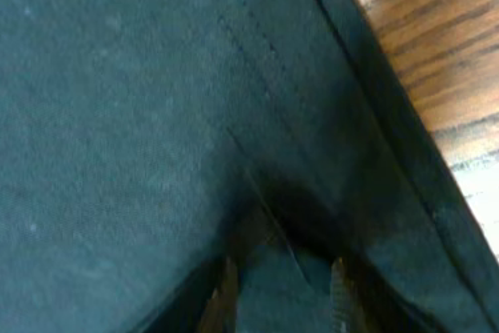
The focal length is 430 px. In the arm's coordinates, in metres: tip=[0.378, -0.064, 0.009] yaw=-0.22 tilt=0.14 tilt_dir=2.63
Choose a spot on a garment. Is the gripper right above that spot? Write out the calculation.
Garment: pixel (109, 23)
Going straight down, the gripper lands at: (288, 242)
Gap right in the picture ~ -0.041 m
Gap up in the picture ~ 0.052 m
Picture right, in the arm's axes = (cos(yaw), sin(yaw)) = (cos(-0.22), sin(-0.22)) = (0.976, -0.218)
Picture up, in the arm's axes = (-sin(yaw), cos(yaw)) = (0.218, 0.976)
Move = gap right * picture right + gap up * picture up = -0.041 * (0.976, -0.218) + 0.052 * (0.218, 0.976) = (-0.029, 0.060) m
New position = tip + move = (0.378, -0.064) + (-0.029, 0.060) = (0.349, -0.004) m
Length of the move = sqrt((-0.029)**2 + 0.060**2) = 0.067 m
Lined up (within 0.02 m)? 0.067 >= 0.02, so no
